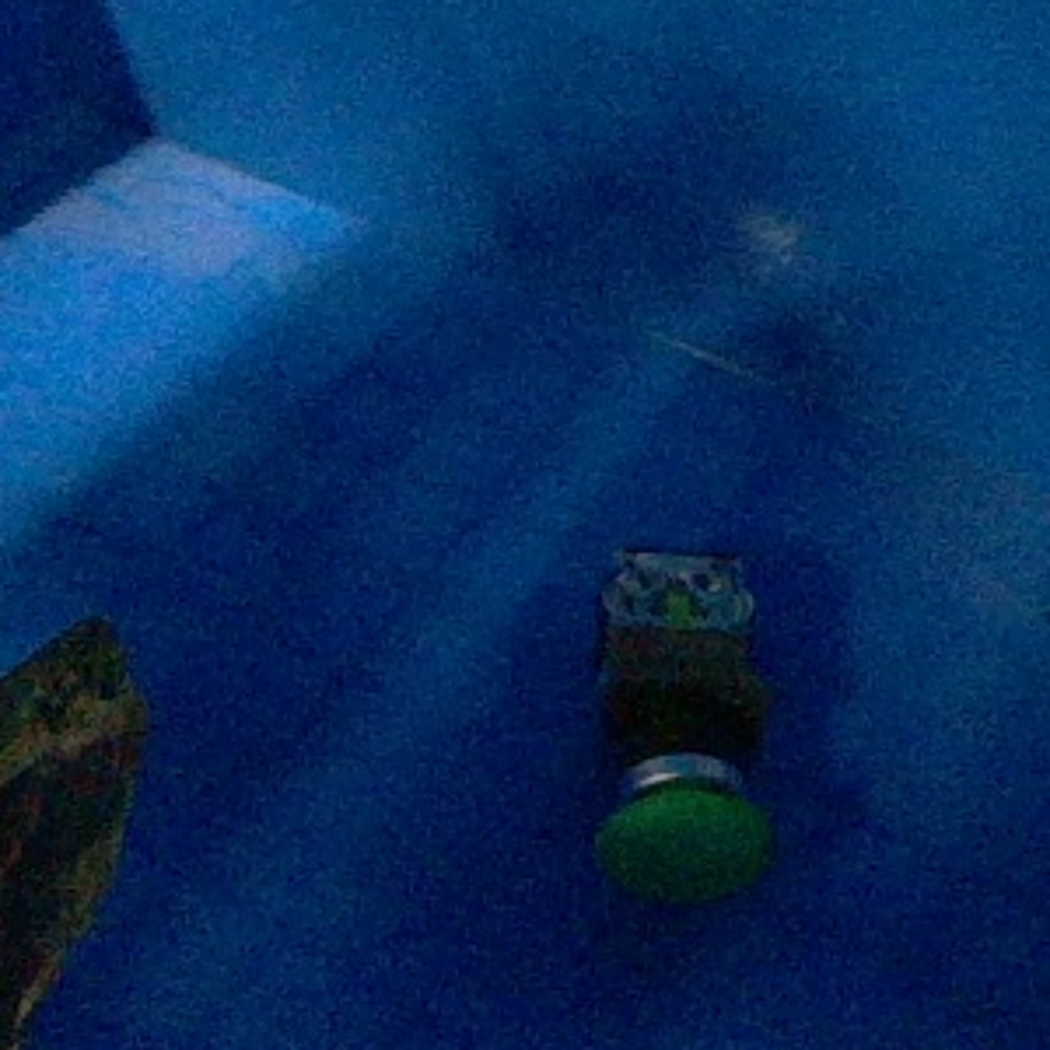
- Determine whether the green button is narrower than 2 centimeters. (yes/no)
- No.
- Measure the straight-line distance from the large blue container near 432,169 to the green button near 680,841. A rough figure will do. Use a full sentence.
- A string stretched from the large blue container near 432,169 to the green button near 680,841 would measure 24 centimeters.
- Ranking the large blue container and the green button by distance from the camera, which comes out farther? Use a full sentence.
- Between the large blue container and the green button, the object deeper in the scene is the large blue container.
